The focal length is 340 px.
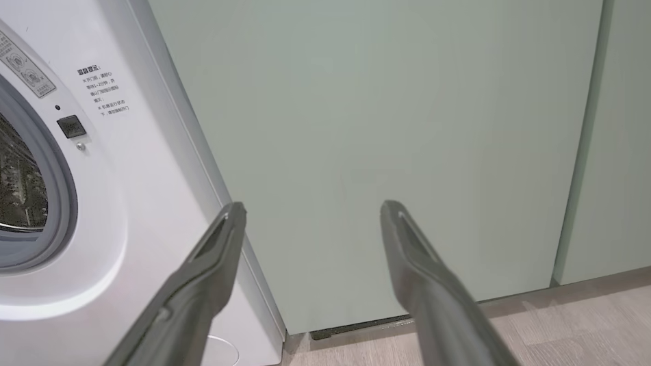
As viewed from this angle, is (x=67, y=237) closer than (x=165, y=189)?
No

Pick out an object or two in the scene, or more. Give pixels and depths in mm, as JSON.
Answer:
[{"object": "white washing machine", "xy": [146, 198], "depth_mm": 377}]

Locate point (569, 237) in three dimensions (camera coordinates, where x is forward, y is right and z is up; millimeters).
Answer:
(481, 348, -78)

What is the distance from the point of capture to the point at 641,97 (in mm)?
376

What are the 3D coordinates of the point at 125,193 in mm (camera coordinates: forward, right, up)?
(373, -229, -13)

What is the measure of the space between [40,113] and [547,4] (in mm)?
527

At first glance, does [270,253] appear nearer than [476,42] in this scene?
No

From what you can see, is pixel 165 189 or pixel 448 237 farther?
pixel 448 237

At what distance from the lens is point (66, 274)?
1.507ft

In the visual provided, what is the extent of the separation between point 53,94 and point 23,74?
3.2 cm

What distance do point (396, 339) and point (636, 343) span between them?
14.60 inches

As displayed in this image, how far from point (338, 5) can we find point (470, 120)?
0.189 m

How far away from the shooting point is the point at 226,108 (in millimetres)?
346

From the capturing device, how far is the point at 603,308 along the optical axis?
22.62 inches

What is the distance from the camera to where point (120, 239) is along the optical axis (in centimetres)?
41.6

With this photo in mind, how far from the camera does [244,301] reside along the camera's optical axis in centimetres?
48.2

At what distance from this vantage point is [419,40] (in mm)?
328

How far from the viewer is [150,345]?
2.37 inches
